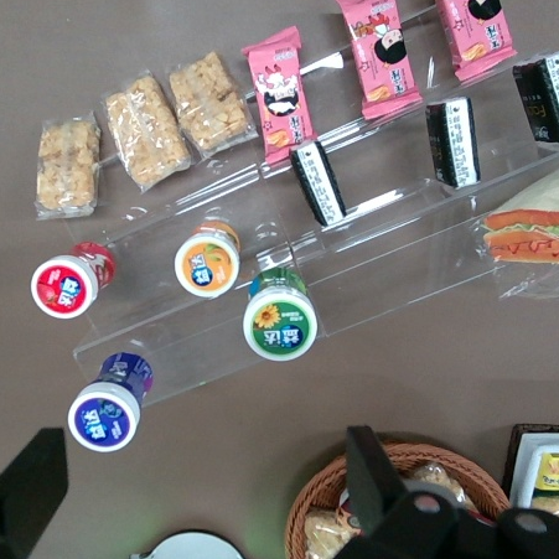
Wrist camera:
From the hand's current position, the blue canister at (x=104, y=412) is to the left.
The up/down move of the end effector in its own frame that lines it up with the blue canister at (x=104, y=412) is 8.9 cm down.
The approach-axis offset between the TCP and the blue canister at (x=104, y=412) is 21.2 cm.
